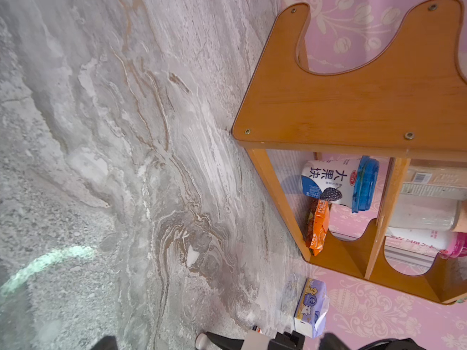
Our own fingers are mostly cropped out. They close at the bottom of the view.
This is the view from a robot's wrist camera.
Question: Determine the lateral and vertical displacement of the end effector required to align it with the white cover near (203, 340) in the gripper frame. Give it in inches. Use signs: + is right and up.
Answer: -0.7, -6.3

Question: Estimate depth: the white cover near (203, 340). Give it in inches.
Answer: 10.8

